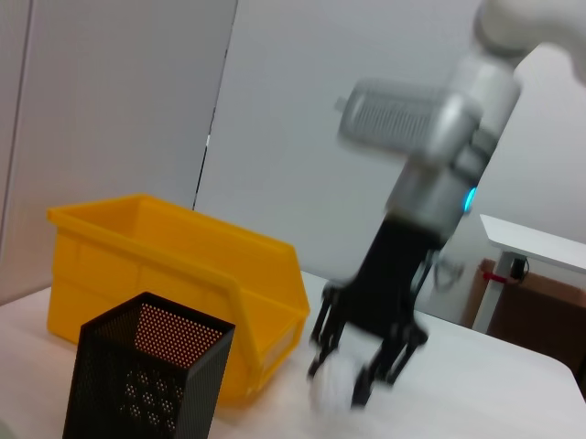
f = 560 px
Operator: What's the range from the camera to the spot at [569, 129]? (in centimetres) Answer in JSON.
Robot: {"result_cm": 245.9}
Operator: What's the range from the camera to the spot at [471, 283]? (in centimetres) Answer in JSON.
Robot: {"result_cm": 269.3}
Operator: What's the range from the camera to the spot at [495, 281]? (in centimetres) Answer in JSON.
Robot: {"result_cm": 213.4}
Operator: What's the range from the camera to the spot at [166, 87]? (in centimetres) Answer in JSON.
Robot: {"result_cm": 71.8}
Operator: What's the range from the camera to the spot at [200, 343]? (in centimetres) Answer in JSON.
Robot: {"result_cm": 38.3}
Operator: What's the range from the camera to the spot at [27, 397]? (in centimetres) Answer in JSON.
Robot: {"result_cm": 42.4}
